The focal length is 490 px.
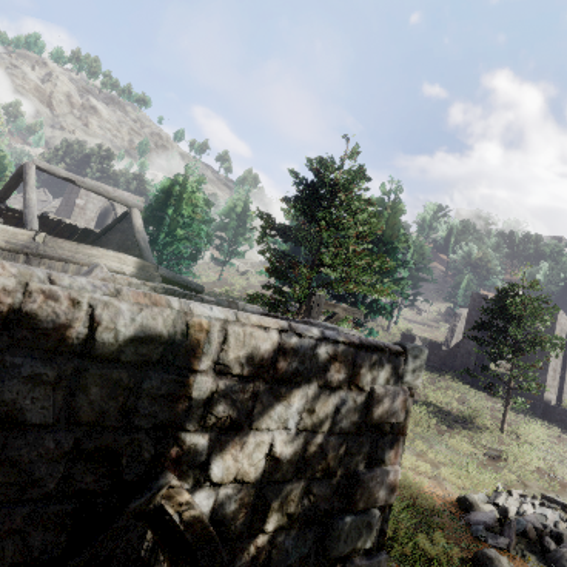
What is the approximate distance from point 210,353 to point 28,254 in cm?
1700

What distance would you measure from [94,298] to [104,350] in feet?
1.14

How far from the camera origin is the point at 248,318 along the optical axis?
415 centimetres

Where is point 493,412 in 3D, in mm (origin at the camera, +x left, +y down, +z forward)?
(-11635, 7029, 26740)

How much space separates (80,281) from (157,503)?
1.65 meters

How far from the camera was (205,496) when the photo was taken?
13.3 ft

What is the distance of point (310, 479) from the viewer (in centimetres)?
478

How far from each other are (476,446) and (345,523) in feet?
57.6

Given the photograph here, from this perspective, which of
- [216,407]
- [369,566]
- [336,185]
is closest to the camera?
[216,407]

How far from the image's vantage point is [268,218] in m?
21.2

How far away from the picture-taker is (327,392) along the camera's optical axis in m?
4.79

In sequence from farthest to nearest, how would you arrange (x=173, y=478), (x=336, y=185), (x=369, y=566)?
(x=336, y=185) → (x=369, y=566) → (x=173, y=478)

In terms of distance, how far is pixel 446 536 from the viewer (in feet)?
37.6

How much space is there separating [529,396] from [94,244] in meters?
27.2

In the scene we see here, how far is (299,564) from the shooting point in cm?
483

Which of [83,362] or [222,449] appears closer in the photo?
[83,362]

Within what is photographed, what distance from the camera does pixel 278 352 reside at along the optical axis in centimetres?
434

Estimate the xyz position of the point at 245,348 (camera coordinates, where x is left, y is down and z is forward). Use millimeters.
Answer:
(275, 507, 4115)

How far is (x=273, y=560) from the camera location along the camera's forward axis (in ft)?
15.1

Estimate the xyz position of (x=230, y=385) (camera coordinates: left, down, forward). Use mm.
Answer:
(386, 782, 4070)

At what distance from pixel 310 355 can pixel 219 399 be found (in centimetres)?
95

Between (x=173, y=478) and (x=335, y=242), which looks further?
(x=335, y=242)

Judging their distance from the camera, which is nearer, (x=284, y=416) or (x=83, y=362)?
(x=83, y=362)
